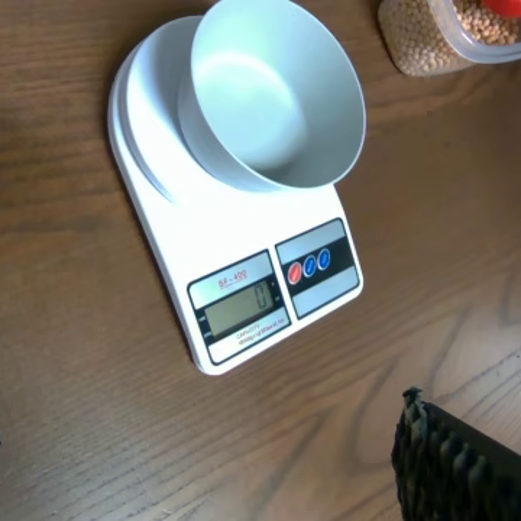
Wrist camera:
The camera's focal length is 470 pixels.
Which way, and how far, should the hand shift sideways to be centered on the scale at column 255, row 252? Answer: Seen from the wrist camera, the scale at column 255, row 252 is offset from the fingertips by 38 millimeters to the right.
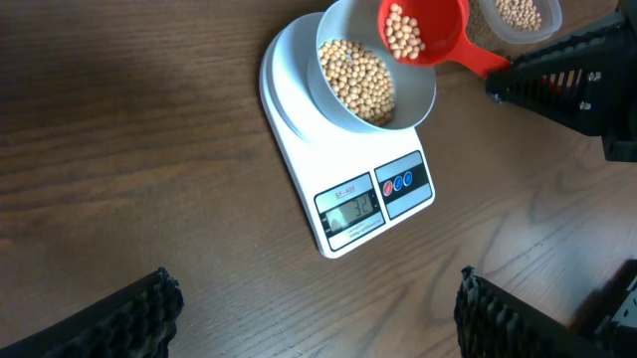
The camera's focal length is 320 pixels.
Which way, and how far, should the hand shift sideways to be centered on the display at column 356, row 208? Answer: Seen from the wrist camera, the display at column 356, row 208 is offset from the fingertips by 35 millimeters to the right.
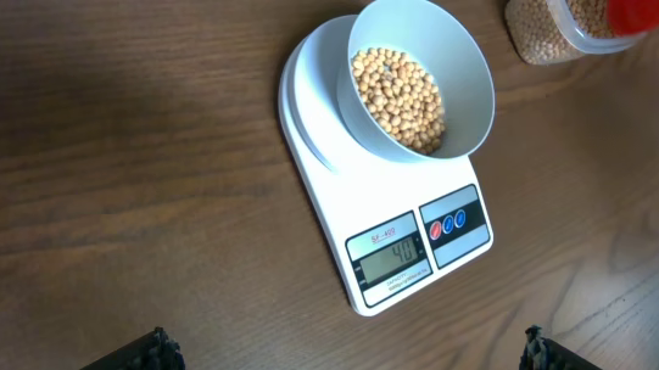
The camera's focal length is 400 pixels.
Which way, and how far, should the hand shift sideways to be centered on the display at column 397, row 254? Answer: Seen from the wrist camera, the display at column 397, row 254 is offset from the fingertips by 35 millimeters to the right.
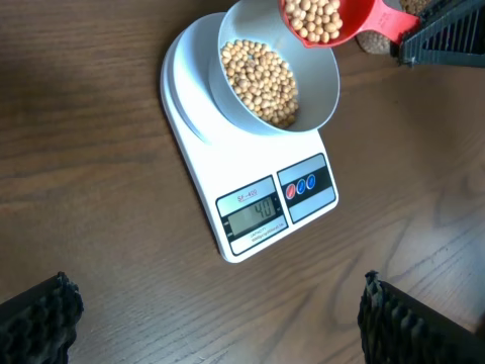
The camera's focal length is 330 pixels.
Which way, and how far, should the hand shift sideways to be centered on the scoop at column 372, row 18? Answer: Seen from the wrist camera, the scoop at column 372, row 18 is offset from the fingertips by 102 millimeters to the right.
